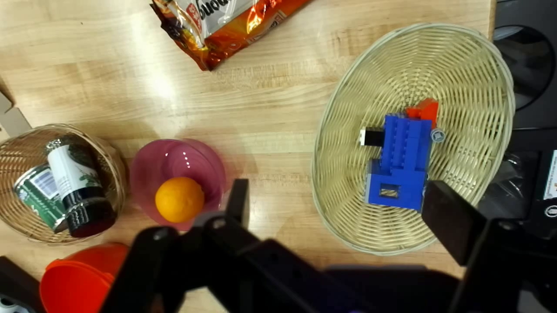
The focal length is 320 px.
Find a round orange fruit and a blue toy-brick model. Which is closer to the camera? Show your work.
Round orange fruit: pixel (179, 199), depth ≈ 36.2 cm
Blue toy-brick model: pixel (405, 165), depth ≈ 29.3 cm
Depths: 29.3 < 36.2
Answer: blue toy-brick model
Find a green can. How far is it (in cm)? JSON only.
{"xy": [41, 195], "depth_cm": 39.3}
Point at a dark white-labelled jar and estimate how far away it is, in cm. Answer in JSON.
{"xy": [76, 178], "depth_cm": 37.8}
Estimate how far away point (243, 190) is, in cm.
14.3
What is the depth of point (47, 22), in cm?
40.0
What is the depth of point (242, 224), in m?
0.125
